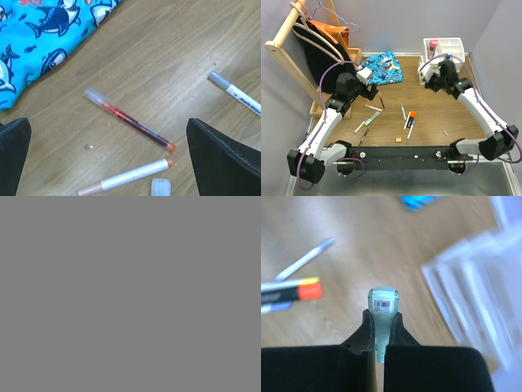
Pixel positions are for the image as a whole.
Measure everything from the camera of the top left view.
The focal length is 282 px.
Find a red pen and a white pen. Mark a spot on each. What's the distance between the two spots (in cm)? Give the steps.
Red pen: at (128, 120), depth ≈ 37.2 cm
White pen: at (123, 177), depth ≈ 35.0 cm
Gap in the image plane ≈ 7.0 cm
Depth gap = 37.2 - 35.0 = 2.2 cm
Distance = √(gap in the image plane² + depth gap²) = √(7.0² + 2.2²) = 7.3 cm
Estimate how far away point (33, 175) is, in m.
0.362
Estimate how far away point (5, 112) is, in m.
0.389
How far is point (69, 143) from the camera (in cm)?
37.3
